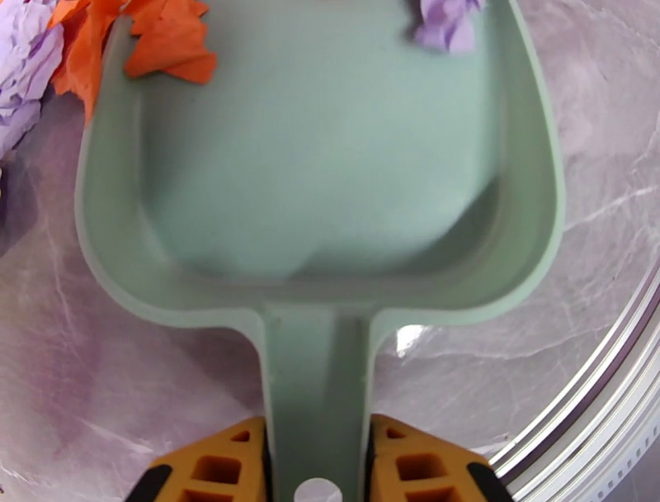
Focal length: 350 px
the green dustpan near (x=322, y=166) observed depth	102 millimetres.
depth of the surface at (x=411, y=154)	101 millimetres.
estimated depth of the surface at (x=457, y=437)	122 millimetres.
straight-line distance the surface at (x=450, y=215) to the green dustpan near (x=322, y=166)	42 millimetres.
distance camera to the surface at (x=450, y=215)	103 millimetres.
